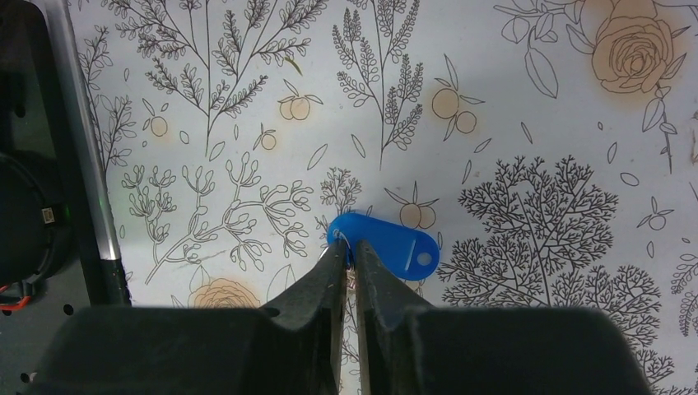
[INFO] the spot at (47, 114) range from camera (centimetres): 16.6
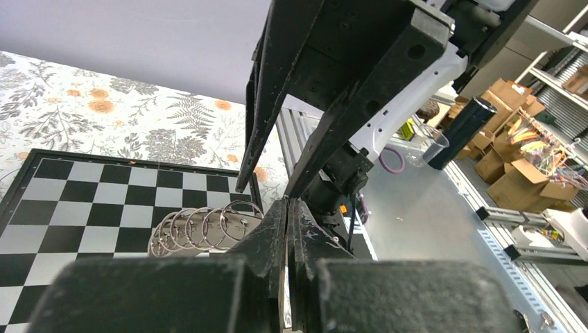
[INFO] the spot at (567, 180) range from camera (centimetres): 247.0
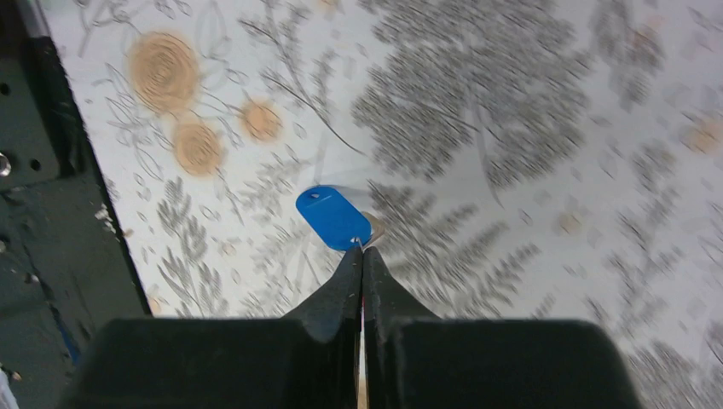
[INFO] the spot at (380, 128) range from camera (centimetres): 17.9
